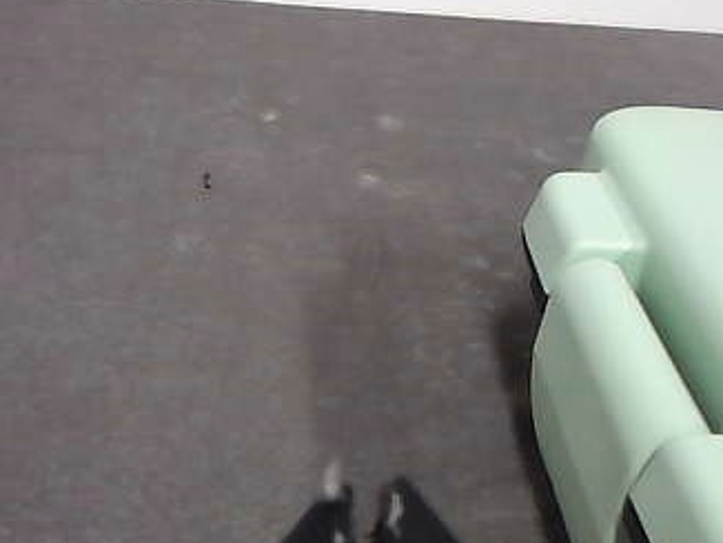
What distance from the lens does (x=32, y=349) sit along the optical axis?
0.343 metres

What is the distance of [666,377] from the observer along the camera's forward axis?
0.775 ft

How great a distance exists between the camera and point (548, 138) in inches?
21.19

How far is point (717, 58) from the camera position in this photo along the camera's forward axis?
2.235ft

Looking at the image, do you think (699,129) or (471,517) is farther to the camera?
(699,129)

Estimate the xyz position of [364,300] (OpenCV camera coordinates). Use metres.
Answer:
(0.001, 0.011, 0.388)

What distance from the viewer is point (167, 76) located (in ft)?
1.849

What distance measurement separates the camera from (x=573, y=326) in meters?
0.266

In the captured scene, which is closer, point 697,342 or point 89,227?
point 697,342

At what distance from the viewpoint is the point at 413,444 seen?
0.321m

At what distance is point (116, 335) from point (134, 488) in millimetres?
75

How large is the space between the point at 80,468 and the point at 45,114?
0.846 ft

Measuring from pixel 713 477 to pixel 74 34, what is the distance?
508 millimetres

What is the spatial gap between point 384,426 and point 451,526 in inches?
1.81

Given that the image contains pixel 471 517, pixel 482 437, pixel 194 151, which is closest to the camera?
pixel 471 517

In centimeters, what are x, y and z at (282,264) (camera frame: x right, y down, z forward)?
(-3.2, -0.3, 40.5)

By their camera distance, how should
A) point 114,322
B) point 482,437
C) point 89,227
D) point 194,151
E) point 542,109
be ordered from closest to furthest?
point 482,437
point 114,322
point 89,227
point 194,151
point 542,109

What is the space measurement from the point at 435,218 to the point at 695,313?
20.9cm

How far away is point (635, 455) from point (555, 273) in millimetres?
78

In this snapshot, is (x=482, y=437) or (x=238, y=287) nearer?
(x=482, y=437)

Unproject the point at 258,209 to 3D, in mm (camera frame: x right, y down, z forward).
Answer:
(-45, -27, 440)

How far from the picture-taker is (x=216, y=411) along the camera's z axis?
0.325 m

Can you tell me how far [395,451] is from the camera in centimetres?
31.8
